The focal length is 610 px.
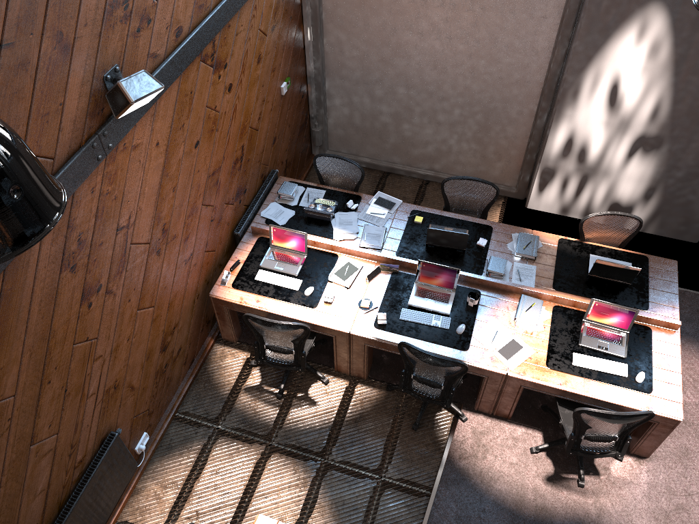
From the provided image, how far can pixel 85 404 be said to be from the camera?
4.29 meters

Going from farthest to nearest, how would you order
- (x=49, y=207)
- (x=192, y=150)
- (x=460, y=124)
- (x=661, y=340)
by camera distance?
(x=460, y=124), (x=661, y=340), (x=192, y=150), (x=49, y=207)

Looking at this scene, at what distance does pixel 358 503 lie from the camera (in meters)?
5.06

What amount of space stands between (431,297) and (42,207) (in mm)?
4062

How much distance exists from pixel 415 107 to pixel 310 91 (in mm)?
1262

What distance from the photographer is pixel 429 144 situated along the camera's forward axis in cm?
733

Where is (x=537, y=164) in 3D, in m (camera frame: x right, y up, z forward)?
(2.08, 1.07, 6.69)

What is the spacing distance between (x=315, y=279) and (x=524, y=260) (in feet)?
6.62

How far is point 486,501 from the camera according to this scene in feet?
16.6

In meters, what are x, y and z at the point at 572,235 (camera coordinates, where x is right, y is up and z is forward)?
(2.60, 0.31, 7.05)

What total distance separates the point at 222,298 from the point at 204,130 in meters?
1.53

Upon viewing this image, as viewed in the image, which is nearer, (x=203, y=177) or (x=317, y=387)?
(x=203, y=177)

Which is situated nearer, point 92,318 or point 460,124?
point 92,318

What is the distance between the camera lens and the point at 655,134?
5.97m

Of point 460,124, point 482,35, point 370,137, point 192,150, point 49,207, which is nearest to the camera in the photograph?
point 49,207

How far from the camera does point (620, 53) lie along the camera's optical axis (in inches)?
217

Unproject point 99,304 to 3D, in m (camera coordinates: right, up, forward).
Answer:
(-1.72, -0.29, 4.16)

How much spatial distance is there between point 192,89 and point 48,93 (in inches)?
60.1

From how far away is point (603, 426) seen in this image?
4.64 meters

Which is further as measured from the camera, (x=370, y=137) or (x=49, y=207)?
(x=370, y=137)

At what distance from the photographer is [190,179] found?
4.98 meters

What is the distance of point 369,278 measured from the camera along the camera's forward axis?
5.65m

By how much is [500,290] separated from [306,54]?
11.3ft
